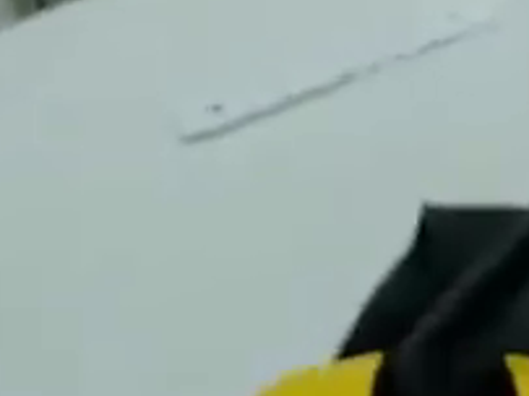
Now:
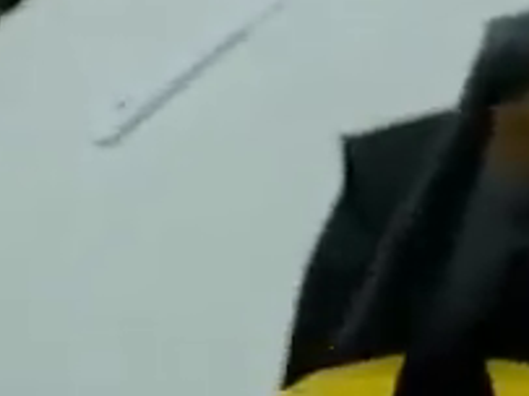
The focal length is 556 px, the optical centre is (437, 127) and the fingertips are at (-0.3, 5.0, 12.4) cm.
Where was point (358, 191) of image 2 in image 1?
[427, 252]
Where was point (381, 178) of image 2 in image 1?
[451, 249]
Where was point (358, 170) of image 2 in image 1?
[430, 235]
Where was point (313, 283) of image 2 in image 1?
[366, 322]
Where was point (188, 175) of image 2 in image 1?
[265, 195]
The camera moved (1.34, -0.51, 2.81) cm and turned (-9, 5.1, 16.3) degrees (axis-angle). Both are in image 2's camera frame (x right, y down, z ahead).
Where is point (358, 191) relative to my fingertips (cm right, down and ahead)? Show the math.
Match in image 1: (427, 252)
Lens distortion: small
With the camera's turn undone = (427, 252) rotated by (9, -5.1, -16.3) degrees = (401, 169)
Shift in x = 401 - 358 = 43 px
Pixels from centre = 401 - 437 = -36 px
Depth = (focal length * move right - pixels from centre * move ahead) / shift = (556 * 1.34 - (-36) * 2.81) / 43 = (745.04 - (-101.16)) / 43 = 846.2 / 43 = 19.7 cm
Right of the camera = (x - centre x) * depth / focal length = (358 - 437) * 19.7 / 556 = -2.8 cm
Down from the camera = (y - centre y) * depth / focal length = (191 - 127) * 19.7 / 556 = 2.3 cm
Offset = (right, down, depth) - fingertips = (-2.8, 2.3, 19.7) - (-0.3, 5.0, 12.4) = (-2.5, -2.7, 7.3) cm
Between the fingers? no
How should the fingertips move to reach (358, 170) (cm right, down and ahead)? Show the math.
Match in image 1: (430, 235)
Lens distortion: small
With the camera's turn undone = (430, 235) rotated by (9, -5.1, -16.3) degrees = (399, 152)
Shift in x = 399 - 358 = 41 px
Pixels from centre = 399 - 437 = -38 px
Depth = (focal length * move right - pixels from centre * move ahead) / shift = (556 * 1.34 - (-38) * 2.81) / 41 = (745.04 - (-106.78)) / 41 = 851.82 / 41 = 20.8 cm
Right of the camera = (x - centre x) * depth / focal length = (358 - 437) * 20.8 / 556 = -3.0 cm
Down from the camera = (y - centre y) * depth / focal length = (170 - 127) * 20.8 / 556 = 1.6 cm
Offset = (right, down, depth) - fingertips = (-3.0, 1.6, 20.8) - (-0.3, 5.0, 12.4) = (-2.7, -3.4, 8.4) cm
Between the fingers? no
